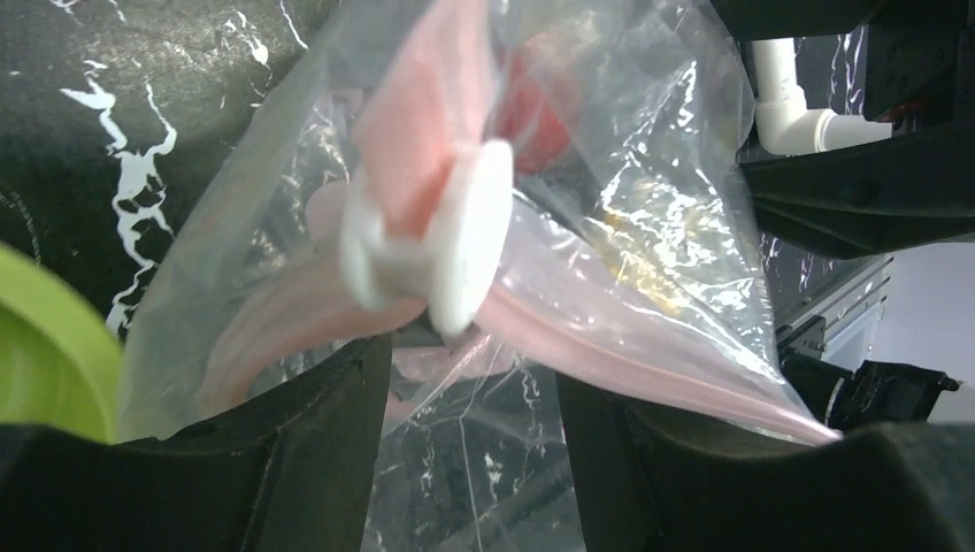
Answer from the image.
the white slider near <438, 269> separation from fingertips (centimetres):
5.7
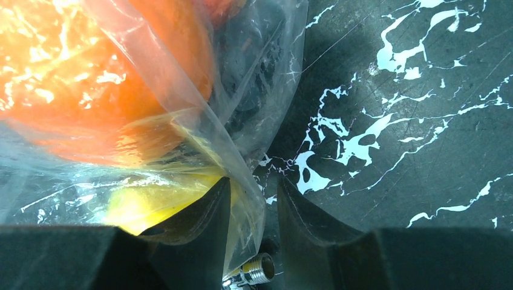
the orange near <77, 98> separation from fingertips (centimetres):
9.2
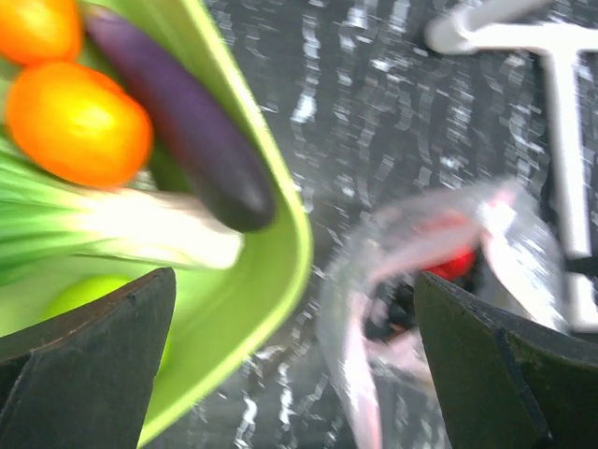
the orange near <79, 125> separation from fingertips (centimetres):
14.2
